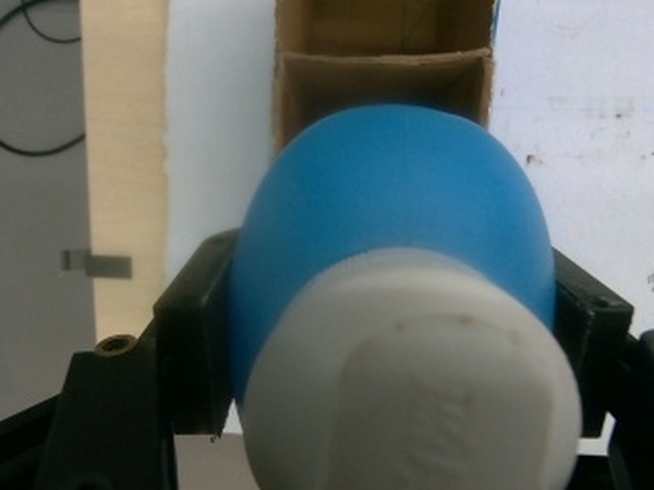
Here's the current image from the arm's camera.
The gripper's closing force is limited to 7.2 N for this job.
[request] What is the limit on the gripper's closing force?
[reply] The closing force is limited to 7.2 N.
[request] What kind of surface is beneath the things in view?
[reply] A pale wooden tabletop with white sheets on it
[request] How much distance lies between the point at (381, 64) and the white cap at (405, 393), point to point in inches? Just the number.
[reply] 7.2
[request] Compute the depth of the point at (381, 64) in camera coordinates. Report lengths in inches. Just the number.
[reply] 8.1
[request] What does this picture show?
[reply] A black gripper is holding a blue bottle with a white cap, with an open cardboard box behind it.
